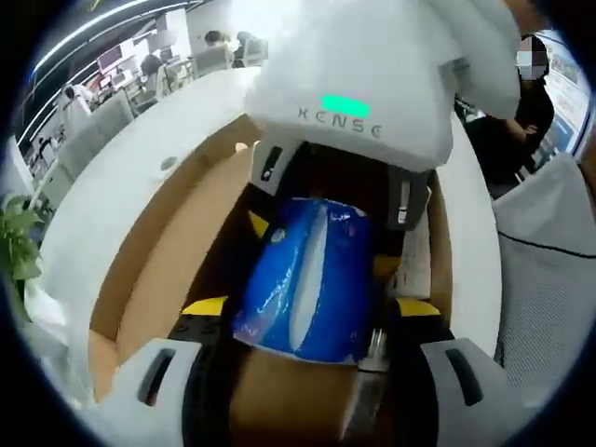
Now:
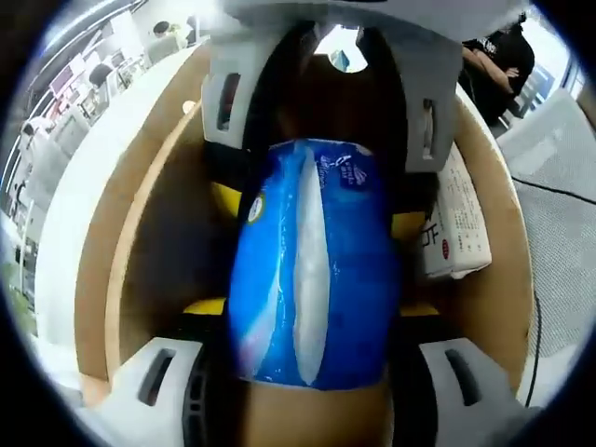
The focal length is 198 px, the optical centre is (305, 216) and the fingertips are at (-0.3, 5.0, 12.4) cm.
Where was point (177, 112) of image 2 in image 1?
[229, 147]
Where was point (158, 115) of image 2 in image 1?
[212, 144]
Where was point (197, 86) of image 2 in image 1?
[251, 133]
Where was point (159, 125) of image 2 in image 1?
[211, 152]
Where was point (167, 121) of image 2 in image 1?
[218, 151]
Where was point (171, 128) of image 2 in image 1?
[222, 158]
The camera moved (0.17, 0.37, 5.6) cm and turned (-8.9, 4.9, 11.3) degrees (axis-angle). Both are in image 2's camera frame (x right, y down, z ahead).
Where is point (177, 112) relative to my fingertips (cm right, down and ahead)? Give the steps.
In image 1: (229, 147)
Lens distortion: too large to triangulate
Depth ≈ 15.4 cm
Right of the camera ≈ -13.5 cm
Down from the camera ≈ -11.0 cm
Offset = (right, down, depth) - fingertips = (-13.5, -11.0, 15.4) - (-0.3, 5.0, 12.4) = (-13.2, -16.0, 3.0) cm
Between the fingers? no
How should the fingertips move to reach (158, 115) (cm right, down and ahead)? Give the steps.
In image 1: (212, 144)
Lens distortion: too large to triangulate
Depth ≈ 15.4 cm
Right of the camera ≈ -16.5 cm
Down from the camera ≈ -11.3 cm
Offset = (right, down, depth) - fingertips = (-16.5, -11.3, 15.4) - (-0.3, 5.0, 12.4) = (-16.2, -16.3, 3.0) cm
Between the fingers? no
